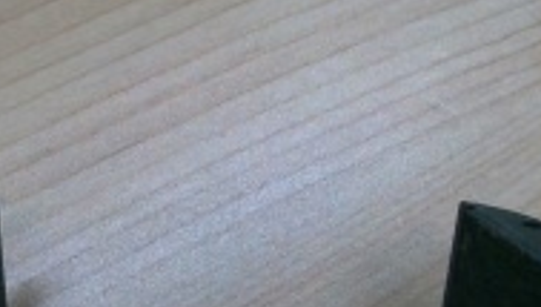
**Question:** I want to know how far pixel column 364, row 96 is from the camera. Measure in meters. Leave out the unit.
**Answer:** 0.147

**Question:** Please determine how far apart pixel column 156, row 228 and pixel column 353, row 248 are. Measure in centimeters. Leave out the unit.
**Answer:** 4.0

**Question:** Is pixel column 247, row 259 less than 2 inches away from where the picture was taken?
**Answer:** Nope

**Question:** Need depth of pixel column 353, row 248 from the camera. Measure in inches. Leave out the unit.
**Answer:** 5.0

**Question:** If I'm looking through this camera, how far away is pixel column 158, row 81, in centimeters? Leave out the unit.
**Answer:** 13.8

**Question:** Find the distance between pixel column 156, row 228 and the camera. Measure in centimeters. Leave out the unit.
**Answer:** 12.0

